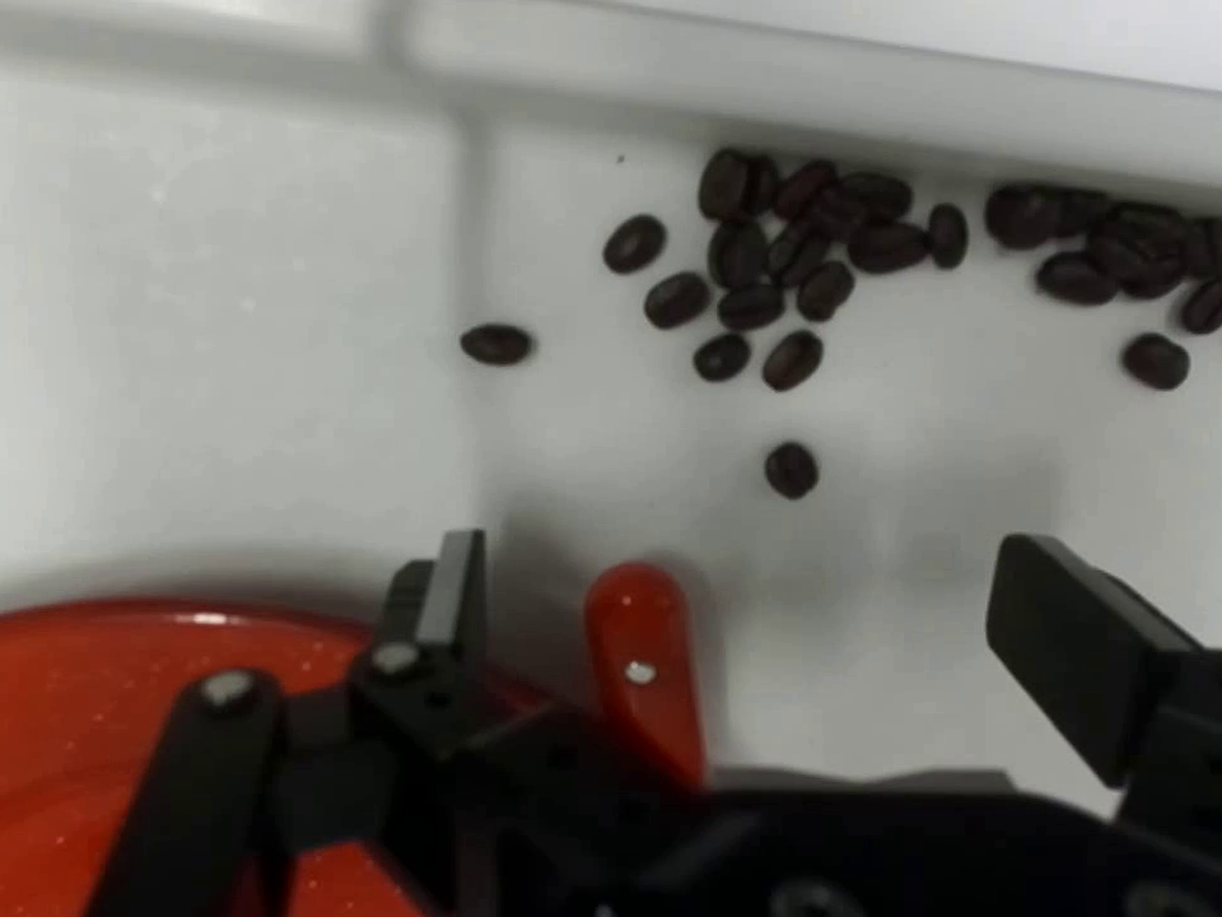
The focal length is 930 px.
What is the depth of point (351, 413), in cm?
16.2
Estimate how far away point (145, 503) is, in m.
0.165
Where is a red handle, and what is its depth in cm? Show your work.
Pixel: (642, 645)
Edge pixels: (593, 682), (695, 670)
Size in pixels = √((695 − 593)² + (682 − 670)²) = 103 px
Real size ≈ 1.8 cm
Distance from the camera = focal length × real size ÷ size in pixels = 930 × 1.8 ÷ 103 = 16.3 cm
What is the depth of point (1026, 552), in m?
0.150
